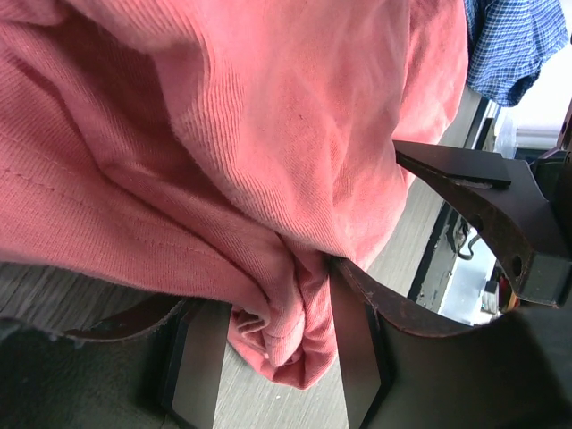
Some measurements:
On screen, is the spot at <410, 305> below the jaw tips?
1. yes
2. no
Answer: 1
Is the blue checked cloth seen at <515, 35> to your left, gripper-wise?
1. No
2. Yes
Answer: 1
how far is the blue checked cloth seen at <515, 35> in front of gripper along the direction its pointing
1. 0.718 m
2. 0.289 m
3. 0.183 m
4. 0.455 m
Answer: 2
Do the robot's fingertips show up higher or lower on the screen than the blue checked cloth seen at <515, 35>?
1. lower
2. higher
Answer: 1
